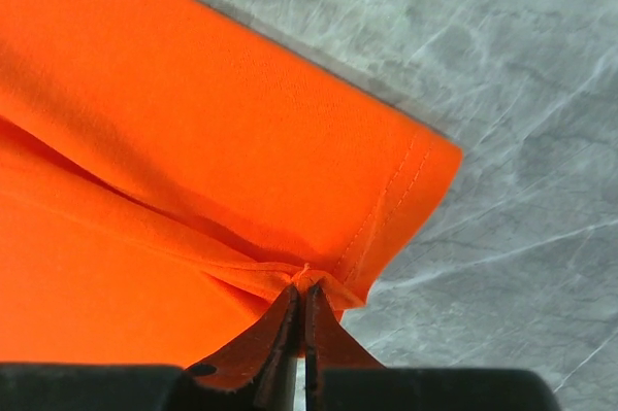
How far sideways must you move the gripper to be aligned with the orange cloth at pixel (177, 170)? 4.8 centimetres to the left.
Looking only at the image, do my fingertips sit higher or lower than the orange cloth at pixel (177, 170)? Lower.
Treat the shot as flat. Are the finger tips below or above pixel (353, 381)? Above.
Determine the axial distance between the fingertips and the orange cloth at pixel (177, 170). 3.9 centimetres.
